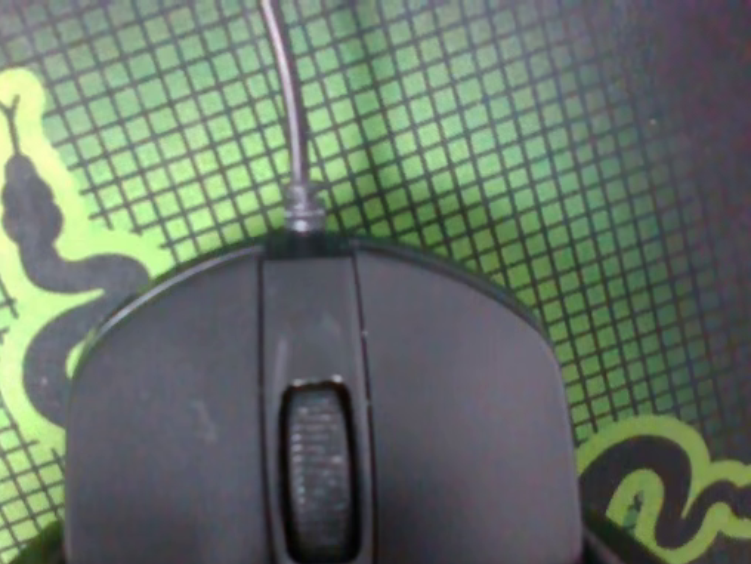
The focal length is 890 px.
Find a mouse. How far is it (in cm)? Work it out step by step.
Position in the image: (324, 489)
Edges: (67, 472), (575, 472)
Span in the image = 575 − 67 = 508 px
Real span ≈ 6.0 cm
Distance from the camera = focal length × real span / span in the image = 890 × 6.0 / 508 = 10.5 cm
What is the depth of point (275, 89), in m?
0.13
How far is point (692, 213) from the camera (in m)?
0.14
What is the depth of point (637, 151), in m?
0.14
